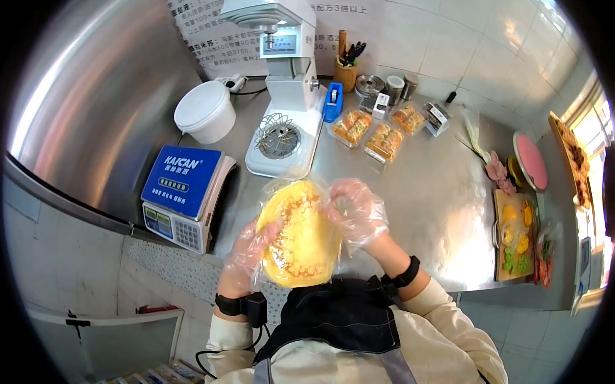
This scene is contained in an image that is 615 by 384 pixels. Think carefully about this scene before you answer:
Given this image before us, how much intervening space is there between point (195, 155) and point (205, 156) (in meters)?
0.046

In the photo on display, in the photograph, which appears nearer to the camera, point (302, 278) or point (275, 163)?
point (302, 278)

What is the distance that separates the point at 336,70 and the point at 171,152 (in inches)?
27.48

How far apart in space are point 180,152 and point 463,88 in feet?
3.878

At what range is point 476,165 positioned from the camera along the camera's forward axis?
0.592m

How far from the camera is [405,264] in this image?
29.3 cm

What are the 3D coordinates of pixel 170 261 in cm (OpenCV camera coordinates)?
(-113.9, 57.5, 133.0)

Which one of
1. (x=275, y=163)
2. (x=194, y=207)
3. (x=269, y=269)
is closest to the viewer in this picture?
(x=269, y=269)

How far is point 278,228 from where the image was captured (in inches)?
11.75

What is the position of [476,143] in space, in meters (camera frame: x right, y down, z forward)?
(0.690, -0.197, 0.595)

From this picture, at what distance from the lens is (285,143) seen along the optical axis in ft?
2.078

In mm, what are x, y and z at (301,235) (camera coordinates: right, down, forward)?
(-10, 67, 307)

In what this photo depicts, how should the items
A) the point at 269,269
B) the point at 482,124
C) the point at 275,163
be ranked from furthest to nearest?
the point at 482,124, the point at 275,163, the point at 269,269

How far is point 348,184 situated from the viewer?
326 millimetres

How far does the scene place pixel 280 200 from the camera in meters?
0.304

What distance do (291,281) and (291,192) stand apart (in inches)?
5.53

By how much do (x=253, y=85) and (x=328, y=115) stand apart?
2.469ft

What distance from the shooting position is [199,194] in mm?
531

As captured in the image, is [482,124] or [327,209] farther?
[482,124]

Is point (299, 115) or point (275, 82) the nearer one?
point (275, 82)

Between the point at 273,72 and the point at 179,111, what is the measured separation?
0.390 m

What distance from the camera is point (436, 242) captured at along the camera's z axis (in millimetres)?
521

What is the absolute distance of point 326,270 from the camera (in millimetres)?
331
